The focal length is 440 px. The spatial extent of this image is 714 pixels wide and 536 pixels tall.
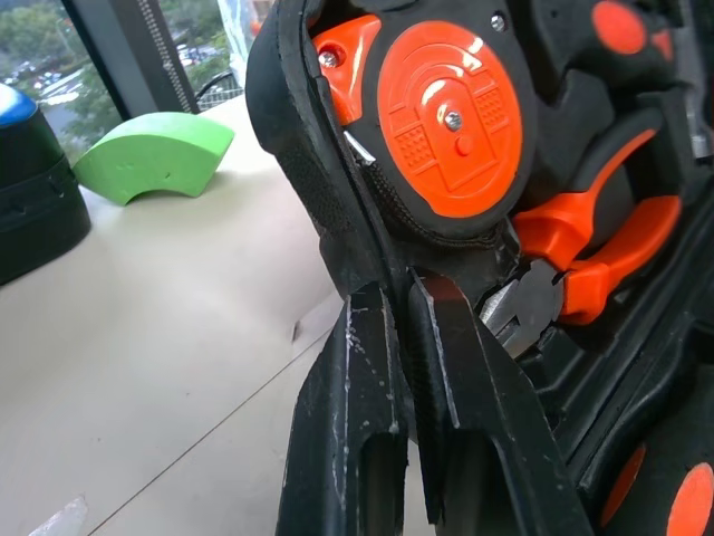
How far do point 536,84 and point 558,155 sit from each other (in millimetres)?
22

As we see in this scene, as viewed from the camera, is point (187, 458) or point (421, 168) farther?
point (187, 458)

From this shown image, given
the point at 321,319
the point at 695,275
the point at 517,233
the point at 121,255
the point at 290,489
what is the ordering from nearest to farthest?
the point at 290,489, the point at 517,233, the point at 695,275, the point at 321,319, the point at 121,255

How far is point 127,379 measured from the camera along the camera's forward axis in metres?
0.216

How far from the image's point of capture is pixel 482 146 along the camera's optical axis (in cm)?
10.5

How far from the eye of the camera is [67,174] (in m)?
0.290

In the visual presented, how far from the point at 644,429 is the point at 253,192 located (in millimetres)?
290

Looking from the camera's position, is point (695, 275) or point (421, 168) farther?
point (695, 275)

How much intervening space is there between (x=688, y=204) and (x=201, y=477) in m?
0.211

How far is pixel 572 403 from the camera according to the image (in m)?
0.131

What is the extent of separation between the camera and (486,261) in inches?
4.75

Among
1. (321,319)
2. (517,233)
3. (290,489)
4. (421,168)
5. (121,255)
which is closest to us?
(290,489)

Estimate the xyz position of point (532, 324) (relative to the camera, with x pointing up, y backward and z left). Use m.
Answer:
(-0.016, -0.128, -0.051)

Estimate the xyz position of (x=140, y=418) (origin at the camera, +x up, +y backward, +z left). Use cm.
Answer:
(-6.7, -19.7, 9.7)

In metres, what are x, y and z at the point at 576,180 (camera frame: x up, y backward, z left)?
(0.027, -0.134, -0.066)

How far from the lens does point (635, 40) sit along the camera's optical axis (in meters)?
0.140

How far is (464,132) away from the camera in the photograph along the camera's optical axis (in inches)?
4.03

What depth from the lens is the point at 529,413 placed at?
6.0 cm

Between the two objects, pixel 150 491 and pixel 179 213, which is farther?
pixel 179 213

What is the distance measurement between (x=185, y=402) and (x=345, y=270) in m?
0.134

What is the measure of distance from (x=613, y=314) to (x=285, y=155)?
116 mm

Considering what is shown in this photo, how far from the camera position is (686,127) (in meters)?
0.159

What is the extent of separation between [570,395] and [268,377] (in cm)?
12.6
